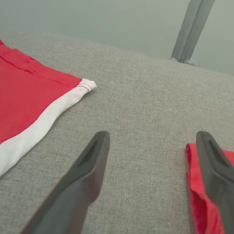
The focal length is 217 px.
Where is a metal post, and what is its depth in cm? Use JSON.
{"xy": [196, 17], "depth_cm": 64.4}
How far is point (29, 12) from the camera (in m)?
0.611
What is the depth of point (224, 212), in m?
0.075
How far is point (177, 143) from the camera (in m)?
0.230
